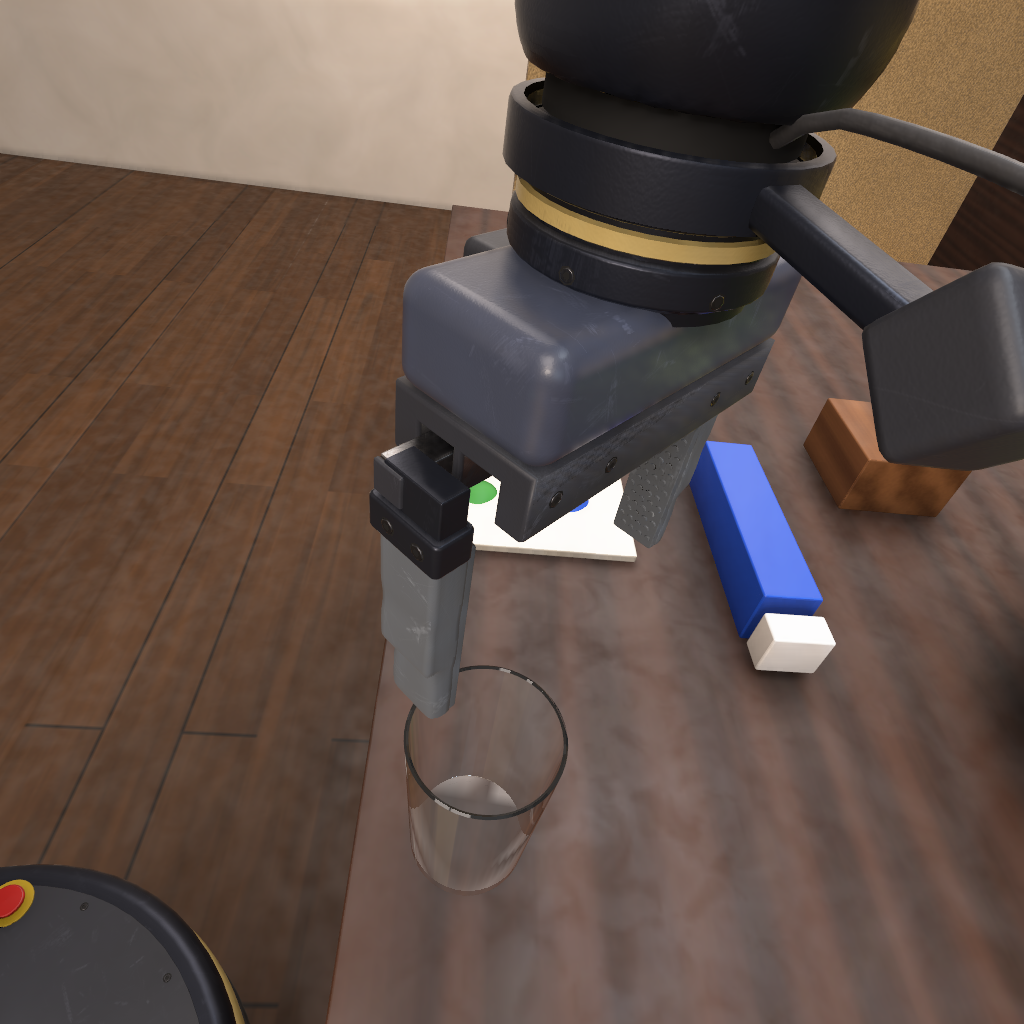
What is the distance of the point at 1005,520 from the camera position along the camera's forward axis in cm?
63.6

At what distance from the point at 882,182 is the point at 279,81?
2522 millimetres

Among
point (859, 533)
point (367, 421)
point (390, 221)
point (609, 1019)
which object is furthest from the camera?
point (390, 221)

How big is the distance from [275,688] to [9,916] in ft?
1.775

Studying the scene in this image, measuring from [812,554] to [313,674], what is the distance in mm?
996

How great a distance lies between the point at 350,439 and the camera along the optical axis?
1.813 meters

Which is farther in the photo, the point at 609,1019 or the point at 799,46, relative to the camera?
the point at 609,1019

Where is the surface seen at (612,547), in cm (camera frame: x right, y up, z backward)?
(8.1, -2.9, -52.8)

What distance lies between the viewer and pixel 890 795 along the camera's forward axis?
0.409m

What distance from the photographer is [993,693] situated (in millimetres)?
478

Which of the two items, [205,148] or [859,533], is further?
[205,148]

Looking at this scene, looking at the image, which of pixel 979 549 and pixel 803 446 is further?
pixel 803 446

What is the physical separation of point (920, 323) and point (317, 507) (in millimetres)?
1600

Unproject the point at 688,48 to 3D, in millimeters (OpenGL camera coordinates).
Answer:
(28, 72, -102)

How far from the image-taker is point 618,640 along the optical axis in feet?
1.543

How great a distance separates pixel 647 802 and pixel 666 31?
38.1 cm

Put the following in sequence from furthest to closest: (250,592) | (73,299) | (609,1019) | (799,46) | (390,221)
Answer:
(390,221), (73,299), (250,592), (609,1019), (799,46)

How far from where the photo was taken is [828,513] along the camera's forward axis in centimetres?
60.9

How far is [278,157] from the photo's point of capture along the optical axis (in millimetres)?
3052

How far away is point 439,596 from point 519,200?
9.5 centimetres

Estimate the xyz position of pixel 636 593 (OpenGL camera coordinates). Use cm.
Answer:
(9.6, -6.3, -50.6)

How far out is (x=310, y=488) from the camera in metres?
1.649

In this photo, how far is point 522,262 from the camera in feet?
0.482
